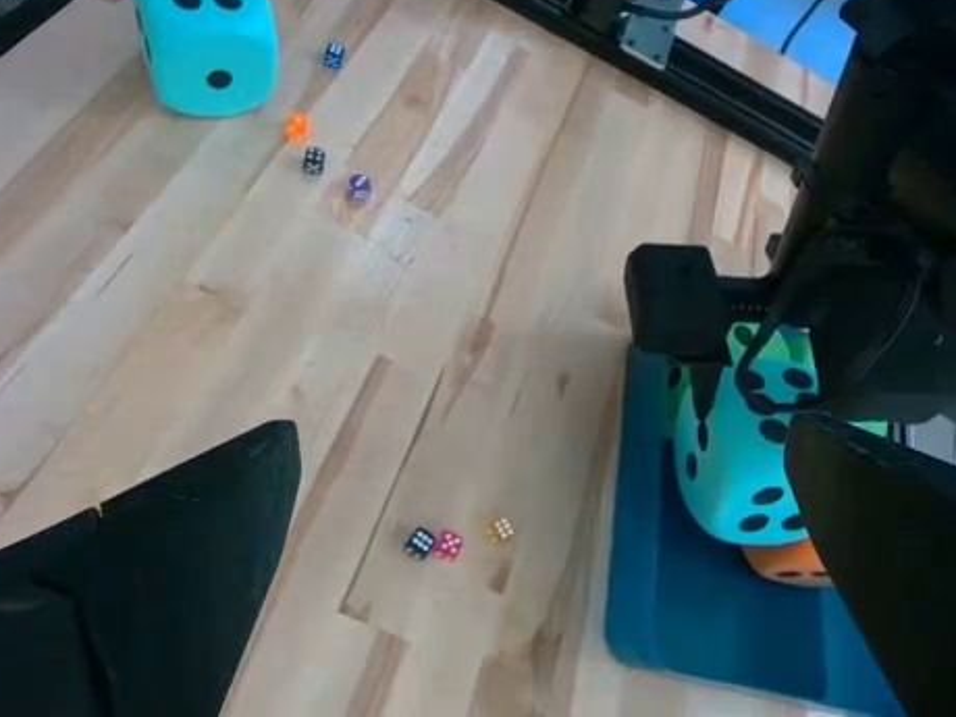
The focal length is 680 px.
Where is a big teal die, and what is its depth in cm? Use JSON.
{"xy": [204, 11], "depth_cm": 43.0}
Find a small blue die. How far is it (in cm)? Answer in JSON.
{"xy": [335, 52], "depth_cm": 55.8}
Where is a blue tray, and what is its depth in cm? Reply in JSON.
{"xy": [722, 626], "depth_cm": 44.3}
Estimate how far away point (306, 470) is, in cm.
40.1
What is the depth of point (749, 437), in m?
0.354
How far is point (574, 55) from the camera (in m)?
0.674
